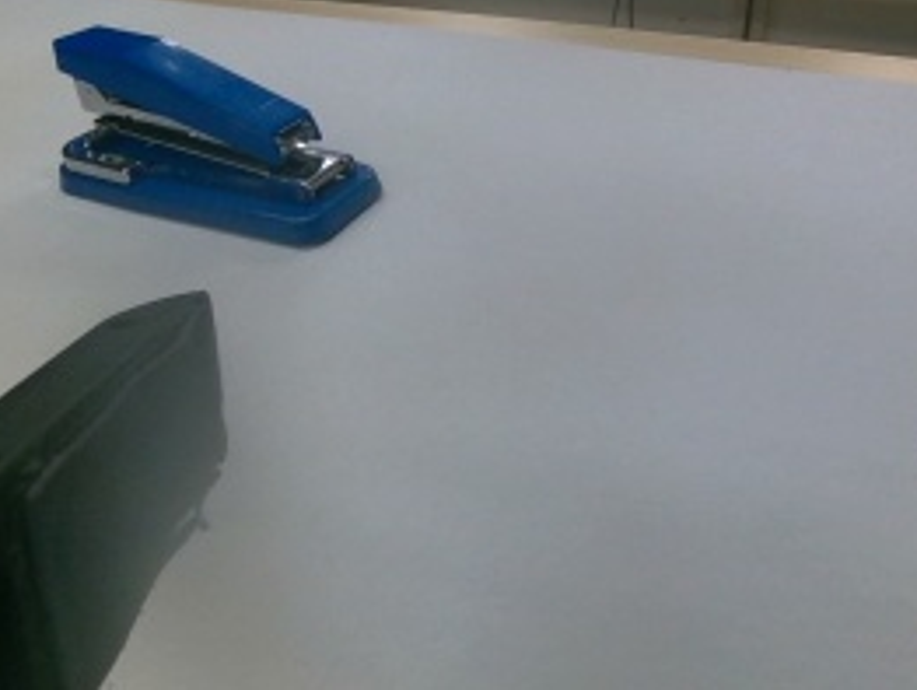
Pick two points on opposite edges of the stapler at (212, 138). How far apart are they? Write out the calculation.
Real span: about 5.7 cm
Edges: (193, 223), (227, 73)
Span in the image = sqrt((227 - 193)^2 + (223 - 73)^2) = 154 px
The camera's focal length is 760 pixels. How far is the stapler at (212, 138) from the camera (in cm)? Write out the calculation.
Distance = focal length * real span / span in the image = 760 * 5.7 / 154 = 28.1 cm
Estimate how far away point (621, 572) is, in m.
0.16
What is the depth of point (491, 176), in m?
0.31
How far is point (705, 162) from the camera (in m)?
0.31
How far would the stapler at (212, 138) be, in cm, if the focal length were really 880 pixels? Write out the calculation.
Distance = focal length * real span / span in the image = 880 * 5.7 / 154 = 32.6 cm
